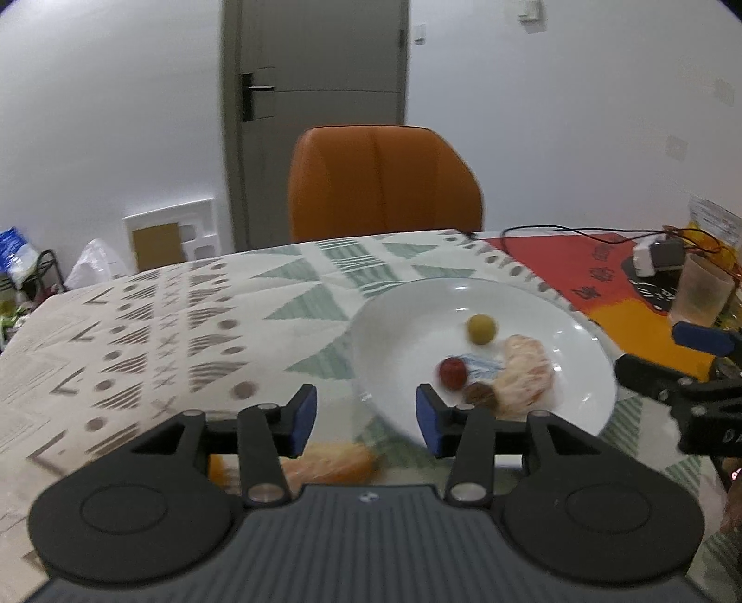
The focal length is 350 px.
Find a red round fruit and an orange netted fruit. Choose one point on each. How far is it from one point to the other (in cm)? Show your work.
Red round fruit: pixel (452, 372), depth ~ 23.9 cm
Orange netted fruit: pixel (334, 462), depth ~ 18.1 cm
Gap across the image ~ 8.9 cm
Depth gap = 23.9 - 18.1 = 5.8 cm
Straight-line distance = sqrt(gap across the image**2 + depth gap**2) = sqrt(8.9**2 + 5.8**2) = 10.6 cm
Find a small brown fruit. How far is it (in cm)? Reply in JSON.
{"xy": [480, 394], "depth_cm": 21.5}
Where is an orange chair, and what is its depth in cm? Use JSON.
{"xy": [385, 186], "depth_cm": 75.6}
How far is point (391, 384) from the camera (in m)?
0.237
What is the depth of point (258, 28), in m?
1.082
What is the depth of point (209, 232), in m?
1.482
